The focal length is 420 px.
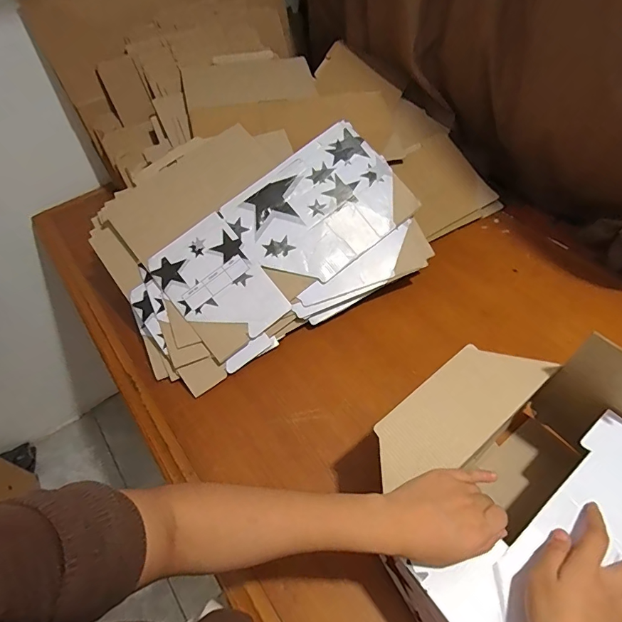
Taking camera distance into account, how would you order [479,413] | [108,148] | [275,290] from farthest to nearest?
[108,148] > [275,290] > [479,413]

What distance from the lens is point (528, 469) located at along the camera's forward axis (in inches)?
20.61

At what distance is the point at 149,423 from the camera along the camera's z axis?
61.7 centimetres

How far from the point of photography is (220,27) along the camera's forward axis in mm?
851

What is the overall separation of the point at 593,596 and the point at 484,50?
0.817 metres

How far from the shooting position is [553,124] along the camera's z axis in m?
0.724

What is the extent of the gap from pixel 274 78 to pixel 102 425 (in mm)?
1192

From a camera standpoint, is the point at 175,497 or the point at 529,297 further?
the point at 529,297

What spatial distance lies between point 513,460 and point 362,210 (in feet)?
1.401

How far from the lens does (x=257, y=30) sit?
0.901m

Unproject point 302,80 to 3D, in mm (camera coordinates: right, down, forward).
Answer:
(-17, -473, 855)

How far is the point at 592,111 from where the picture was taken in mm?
656

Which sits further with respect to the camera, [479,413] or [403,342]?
[403,342]

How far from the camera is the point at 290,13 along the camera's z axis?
97.9 cm

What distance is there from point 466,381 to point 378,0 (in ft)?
2.430

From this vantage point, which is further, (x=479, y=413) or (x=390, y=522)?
(x=479, y=413)

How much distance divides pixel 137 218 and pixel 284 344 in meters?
0.347

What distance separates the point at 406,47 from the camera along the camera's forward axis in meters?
0.805

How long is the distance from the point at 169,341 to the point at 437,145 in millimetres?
666

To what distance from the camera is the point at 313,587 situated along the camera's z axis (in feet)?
1.537

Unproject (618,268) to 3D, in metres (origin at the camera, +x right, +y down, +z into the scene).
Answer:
(0.569, -0.078, 0.769)

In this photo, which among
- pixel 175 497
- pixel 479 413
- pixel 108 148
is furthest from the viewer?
pixel 108 148

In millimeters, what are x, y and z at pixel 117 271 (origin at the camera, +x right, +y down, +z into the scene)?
(-327, -67, 705)
